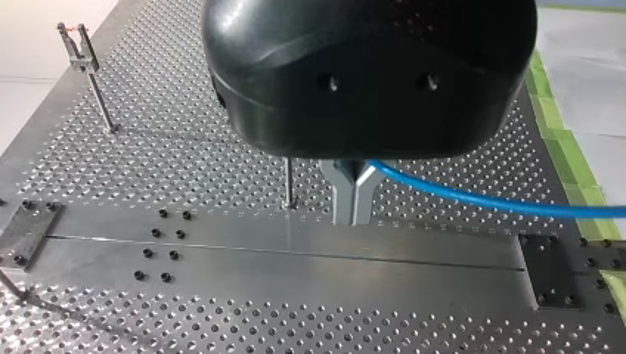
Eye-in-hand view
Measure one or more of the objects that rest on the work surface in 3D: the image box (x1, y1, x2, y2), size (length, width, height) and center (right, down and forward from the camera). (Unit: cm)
1. metal rod: [283, 158, 295, 208], [1.7, 1.3, 6.6], [-3.0, 1.1, 57.0] cm

